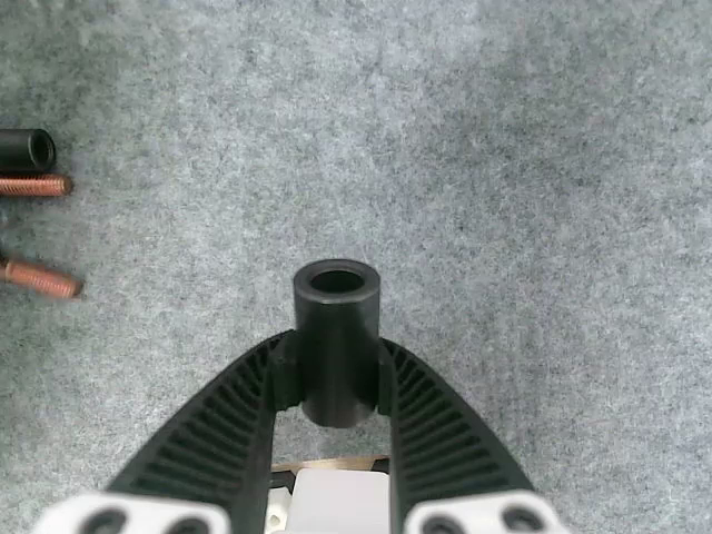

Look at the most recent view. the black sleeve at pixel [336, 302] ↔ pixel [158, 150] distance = 0.16 meters
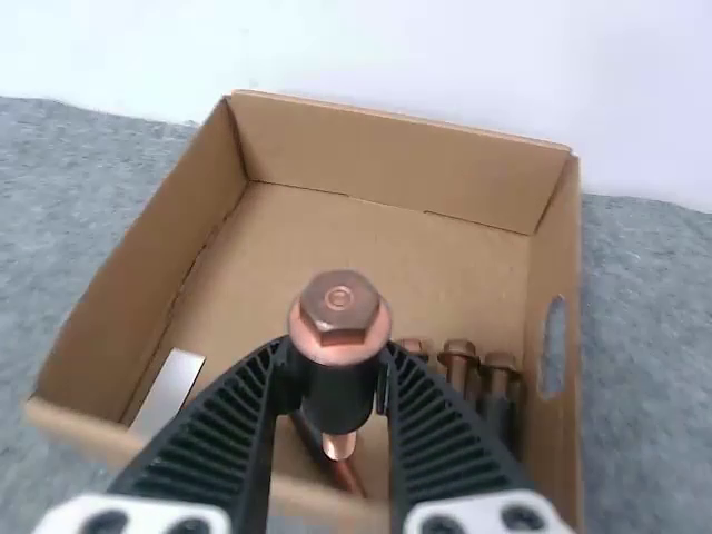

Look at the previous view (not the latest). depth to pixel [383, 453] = 0.24 meters
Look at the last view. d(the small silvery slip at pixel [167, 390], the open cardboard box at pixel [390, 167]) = 0.17 meters
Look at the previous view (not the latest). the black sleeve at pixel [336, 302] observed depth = 0.11 meters
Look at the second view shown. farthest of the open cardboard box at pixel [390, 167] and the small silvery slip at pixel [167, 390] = the open cardboard box
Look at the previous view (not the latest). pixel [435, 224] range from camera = 0.23 meters
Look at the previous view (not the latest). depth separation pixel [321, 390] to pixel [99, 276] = 0.11 meters
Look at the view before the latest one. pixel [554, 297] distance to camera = 0.24 meters
